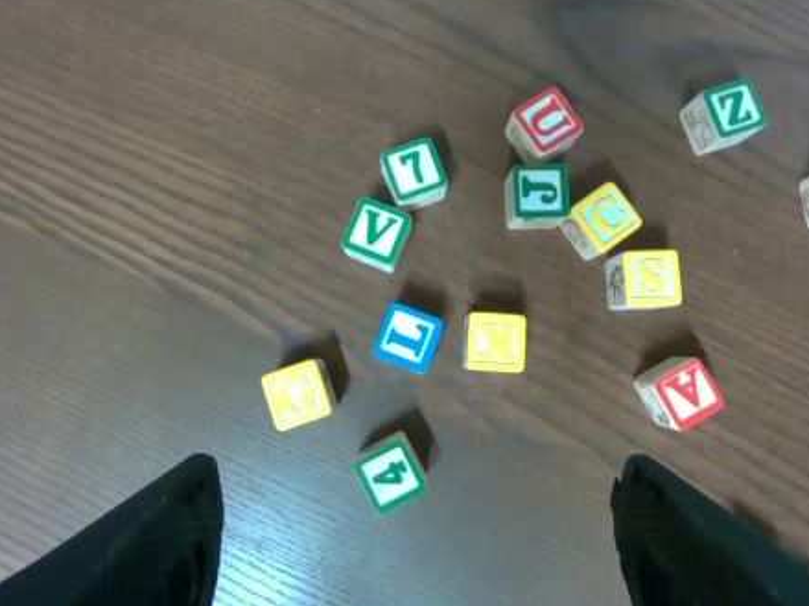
Q1. Placing cropped thumbnails of the pale yellow cube at (x=644, y=286) and the pale-yellow-topped cube at (x=301, y=396) side by side in their original left-to-right order, which would be at the left end, the pale yellow cube at (x=644, y=286) or the pale-yellow-topped cube at (x=301, y=396)?
A1. the pale-yellow-topped cube

Q2. With y pointing up, when moving the mouse from the pale yellow cube at (x=644, y=286) to the pale-yellow-topped cube at (x=301, y=396), is the vertical offset negative or positive?
A2. negative

Q3. If the pale yellow cube at (x=644, y=286) tows the pale-yellow-topped cube at (x=301, y=396) behind it, which way is the pair heading in the image, left or right?
A3. right

